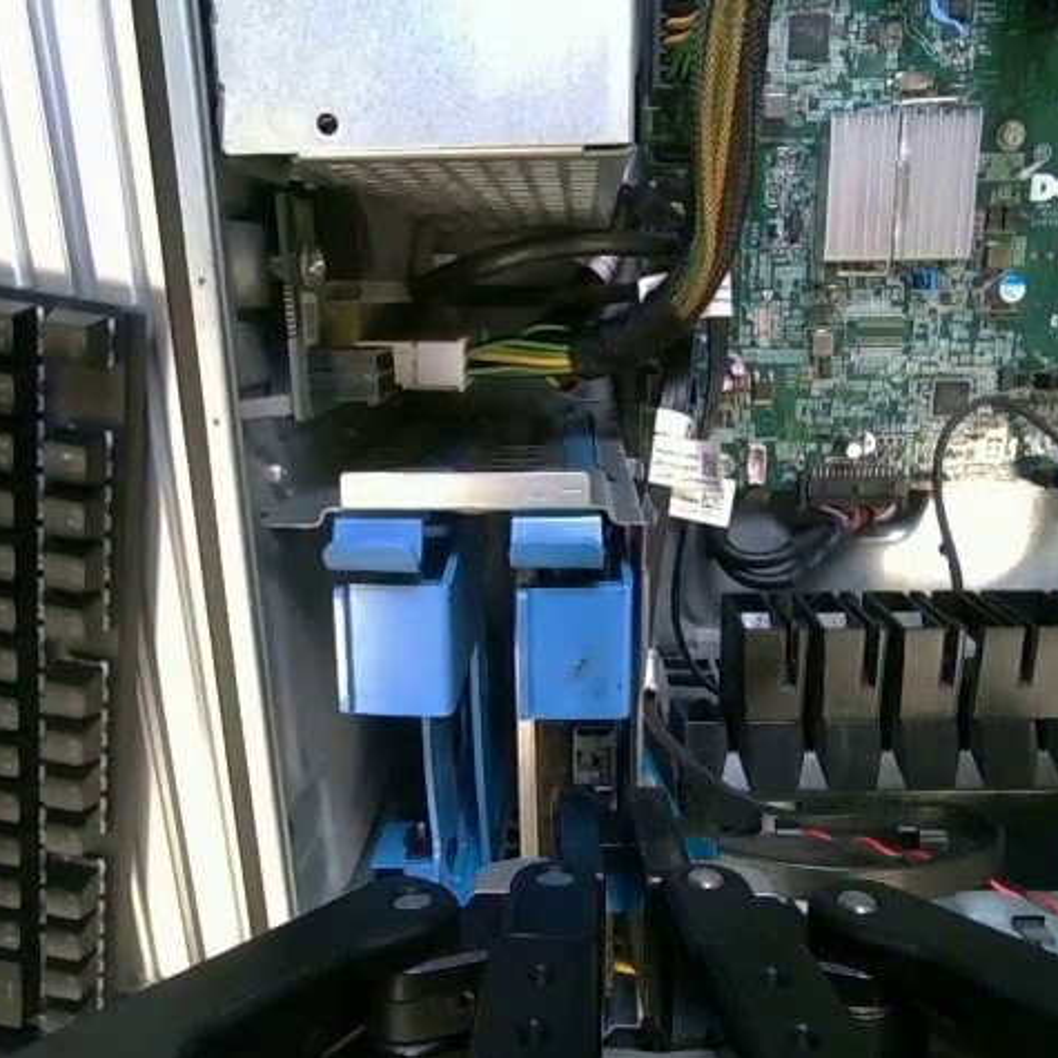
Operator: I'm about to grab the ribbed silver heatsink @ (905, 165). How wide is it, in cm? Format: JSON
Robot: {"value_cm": 4.3}
